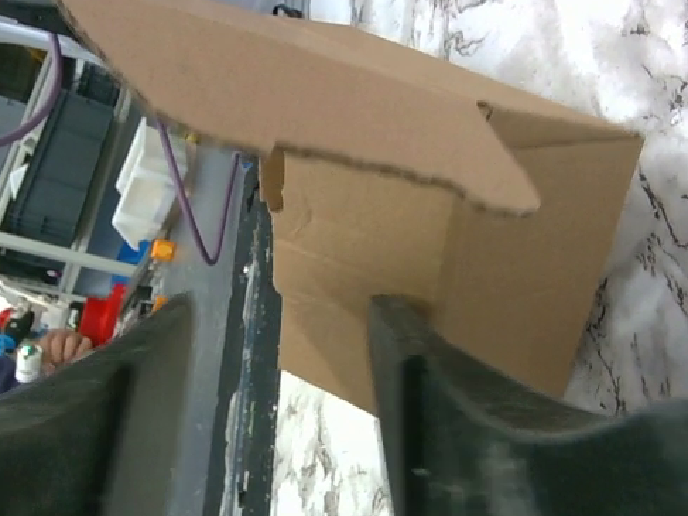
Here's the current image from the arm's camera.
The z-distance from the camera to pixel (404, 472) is 8.3 cm.
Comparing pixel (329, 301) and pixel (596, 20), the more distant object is pixel (596, 20).
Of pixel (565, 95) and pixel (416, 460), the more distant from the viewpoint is pixel (565, 95).
